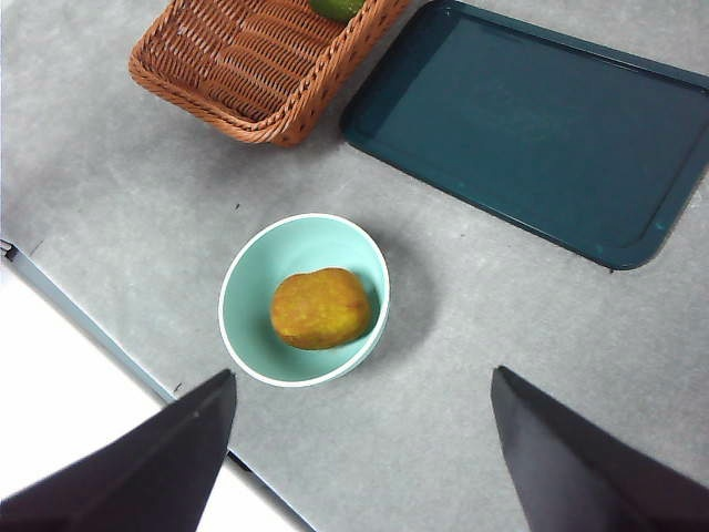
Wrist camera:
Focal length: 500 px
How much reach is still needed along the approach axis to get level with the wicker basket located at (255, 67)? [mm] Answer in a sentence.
The approach depth from the fingertips to the wicker basket located at (255, 67) is about 416 mm.
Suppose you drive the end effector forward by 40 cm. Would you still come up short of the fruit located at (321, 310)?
No
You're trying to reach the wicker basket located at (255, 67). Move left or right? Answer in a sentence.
In this image, the wicker basket located at (255, 67) sits on the gripper's left.
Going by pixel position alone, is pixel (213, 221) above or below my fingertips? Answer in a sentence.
Pixel (213, 221) appears above the fingertips in the picture.
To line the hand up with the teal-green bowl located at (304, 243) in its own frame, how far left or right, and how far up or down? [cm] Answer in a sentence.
In gripper coordinates, pointing the fingers straight at the teal-green bowl located at (304, 243) calls for a shift of 4.5 cm left and 4.9 cm down.
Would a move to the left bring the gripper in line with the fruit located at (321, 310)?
Yes
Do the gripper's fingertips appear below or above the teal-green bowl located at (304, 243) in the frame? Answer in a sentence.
The gripper's fingertips appear below the teal-green bowl located at (304, 243) in the frame.
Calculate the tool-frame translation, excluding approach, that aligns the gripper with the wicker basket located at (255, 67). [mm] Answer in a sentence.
The in-plane displacement from the gripper axis to the wicker basket located at (255, 67) amounts to 104 mm left and 75 mm up.
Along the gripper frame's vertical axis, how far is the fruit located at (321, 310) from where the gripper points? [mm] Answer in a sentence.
The TCP, moving up or down in the end effector's frame to center on the fruit located at (321, 310), needs to go 79 mm down.
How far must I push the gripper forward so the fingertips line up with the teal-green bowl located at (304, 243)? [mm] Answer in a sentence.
To be level with the teal-green bowl located at (304, 243), the gripper must still advance 253 mm.
